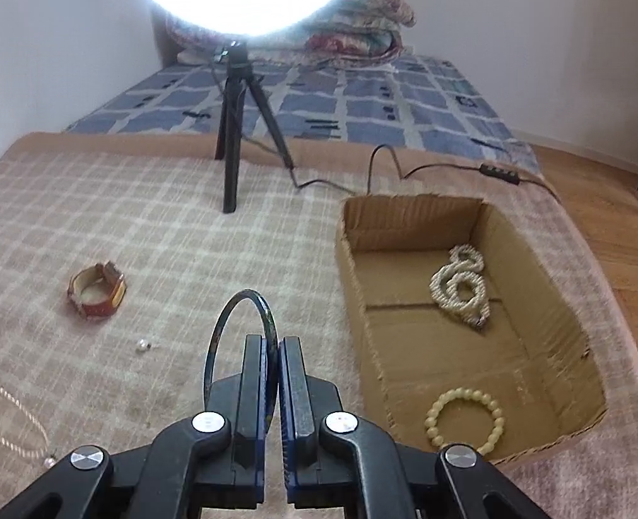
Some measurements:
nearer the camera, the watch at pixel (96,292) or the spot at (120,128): The watch at pixel (96,292)
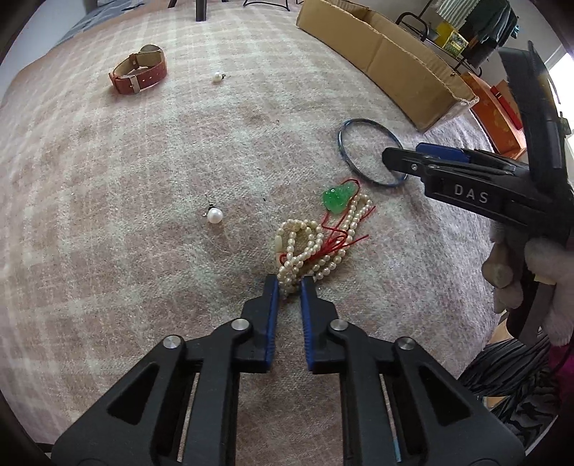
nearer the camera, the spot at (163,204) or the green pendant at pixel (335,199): The spot at (163,204)
